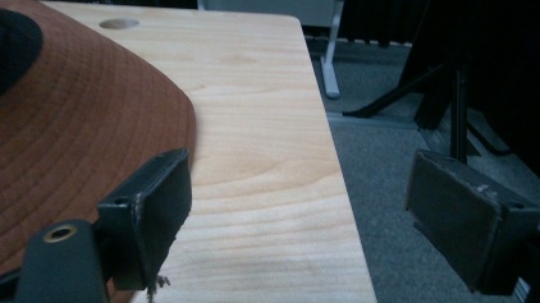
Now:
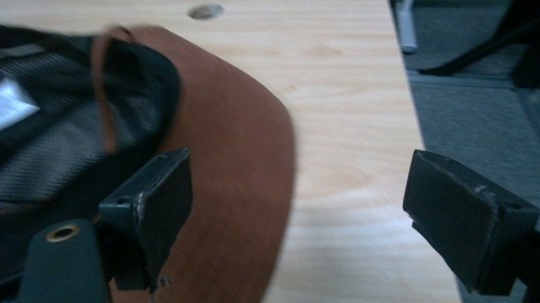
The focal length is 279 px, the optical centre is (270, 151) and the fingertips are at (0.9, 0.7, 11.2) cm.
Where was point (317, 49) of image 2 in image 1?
[232, 57]
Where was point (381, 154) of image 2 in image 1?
[290, 142]
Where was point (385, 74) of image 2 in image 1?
[297, 78]
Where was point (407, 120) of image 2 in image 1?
[318, 114]
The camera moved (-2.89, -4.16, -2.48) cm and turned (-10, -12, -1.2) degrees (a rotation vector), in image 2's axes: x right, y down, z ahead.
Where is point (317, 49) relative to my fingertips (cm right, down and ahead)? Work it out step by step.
Match in image 1: (232, 57)
Lens distortion: small
Corrected for the turn = (232, 57) rotated by (10, 12, 1.2) degrees = (293, -1)
Disparity in y = -1 - 49 = -50 px
Pixels from centre = -1 - 151 = -152 px
Depth = (focal length * move down - pixels from centre * move ahead) / disparity = (279 * (-4.16) - (-152) * (-2.48)) / (-50) = (-1160.64 - 376.96) / (-50) = -1537.6 / (-50) = 30.8 cm
Right of the camera = (x - centre x) * depth / focal length = (317 - 270) * 30.8 / 279 = 5.2 cm
Down from the camera = (y - centre y) * depth / focal length = (49 - 151) * 30.8 / 279 = -11.3 cm
From the fingertips = (right, down, depth) - fingertips = (5.2, -11.3, 30.8) - (0.9, 0.7, 11.2) = (4.3, -12.0, 19.6) cm
Would the fingertips close on that exact spot? no
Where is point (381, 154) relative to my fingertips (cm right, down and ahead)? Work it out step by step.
Match in image 1: (290, 142)
Lens distortion: small
Corrected for the turn = (290, 142) rotated by (10, 12, 1.2) degrees = (353, 92)
Disparity in y = 92 - 154 = -62 px
Pixels from centre = 92 - 151 = -59 px
Depth = (focal length * move down - pixels from centre * move ahead) / disparity = (279 * (-4.16) - (-59) * (-2.48)) / (-62) = (-1160.64 - 146.32) / (-62) = -1306.96 / (-62) = 21.1 cm
Right of the camera = (x - centre x) * depth / focal length = (381 - 270) * 21.1 / 279 = 8.4 cm
Down from the camera = (y - centre y) * depth / focal length = (154 - 151) * 21.1 / 279 = 0.2 cm
From the fingertips = (right, down, depth) - fingertips = (8.4, 0.2, 21.1) - (0.9, 0.7, 11.2) = (7.5, -0.5, 9.9) cm
Would the fingertips close on that exact spot? no
